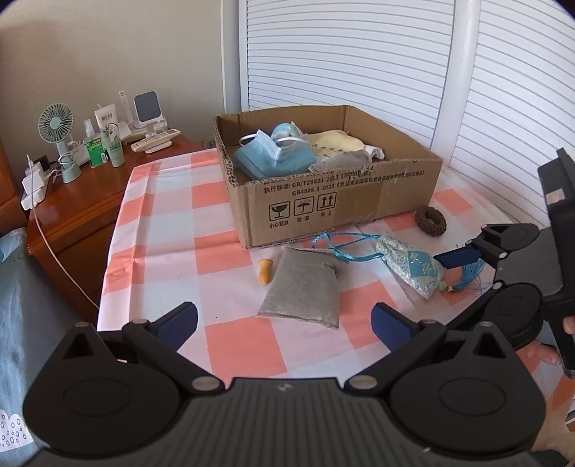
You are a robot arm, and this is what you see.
the orange earplug at pixel <266, 271> compared to the spot at <479, 153>, nearer: the orange earplug at pixel <266, 271>
further back: the spot at <329, 126> or the blue-and-white sachet at pixel <413, 266>: the spot at <329, 126>
Distance (the blue-and-white sachet at pixel <413, 266>, the cardboard box at pixel <344, 204>): 4 inches
the wooden nightstand at pixel <79, 212> to the orange earplug at pixel <266, 271> straight line: 17 inches
depth to the cardboard box at pixel <344, 204>: 10 inches
range offset the spot at <470, 176> behind the grey pouch at pixel <304, 283>: 8 inches
